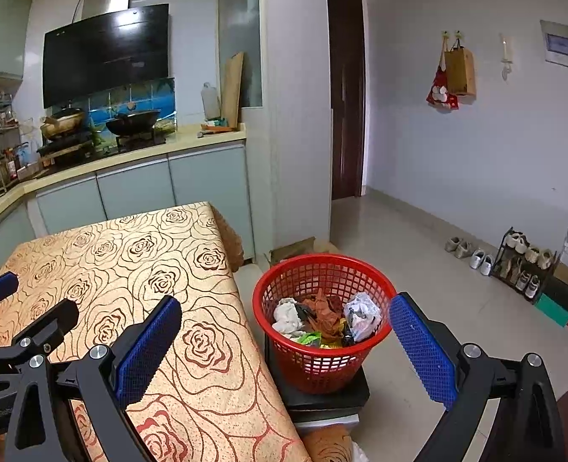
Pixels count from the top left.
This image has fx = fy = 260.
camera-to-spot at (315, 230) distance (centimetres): 130.9
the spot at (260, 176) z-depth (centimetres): 116.9
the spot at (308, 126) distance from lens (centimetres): 104.5
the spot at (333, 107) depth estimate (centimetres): 203.5
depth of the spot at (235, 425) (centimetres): 18.7
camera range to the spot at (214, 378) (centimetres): 23.3
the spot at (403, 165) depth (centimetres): 204.1
